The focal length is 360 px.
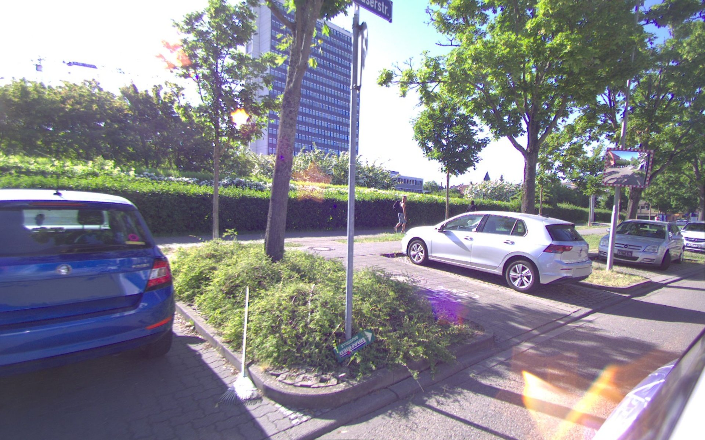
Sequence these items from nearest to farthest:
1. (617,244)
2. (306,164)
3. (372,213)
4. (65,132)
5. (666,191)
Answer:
(617,244) < (372,213) < (65,132) < (306,164) < (666,191)

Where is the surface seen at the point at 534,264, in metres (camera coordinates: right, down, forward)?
(3.52, 0.88, 6.85)

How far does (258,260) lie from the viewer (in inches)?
179

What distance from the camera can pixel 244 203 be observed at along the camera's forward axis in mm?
13608

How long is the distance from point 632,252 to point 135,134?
27058 mm

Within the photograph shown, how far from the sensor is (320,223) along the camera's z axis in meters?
15.9

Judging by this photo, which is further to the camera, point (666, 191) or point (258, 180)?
point (666, 191)

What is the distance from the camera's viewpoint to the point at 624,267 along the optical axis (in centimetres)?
1096

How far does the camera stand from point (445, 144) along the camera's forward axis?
1584 centimetres

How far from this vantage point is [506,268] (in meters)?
7.34

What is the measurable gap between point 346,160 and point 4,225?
36.2 m

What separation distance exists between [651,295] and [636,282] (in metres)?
0.75

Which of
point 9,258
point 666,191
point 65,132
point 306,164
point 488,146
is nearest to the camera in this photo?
point 9,258

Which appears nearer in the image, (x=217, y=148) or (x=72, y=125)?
(x=217, y=148)

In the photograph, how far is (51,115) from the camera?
18.9m

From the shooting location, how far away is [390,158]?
41.8 meters

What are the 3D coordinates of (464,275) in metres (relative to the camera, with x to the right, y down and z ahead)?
(2.61, 1.29, 8.18)

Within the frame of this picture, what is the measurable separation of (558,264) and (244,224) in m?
10.4

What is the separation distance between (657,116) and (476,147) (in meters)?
7.49

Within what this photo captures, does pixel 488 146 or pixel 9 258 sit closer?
pixel 9 258

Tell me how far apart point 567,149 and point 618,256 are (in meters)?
8.17

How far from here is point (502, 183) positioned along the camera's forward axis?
62.8 metres

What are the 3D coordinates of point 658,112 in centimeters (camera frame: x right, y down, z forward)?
(1354, -435, 1588)
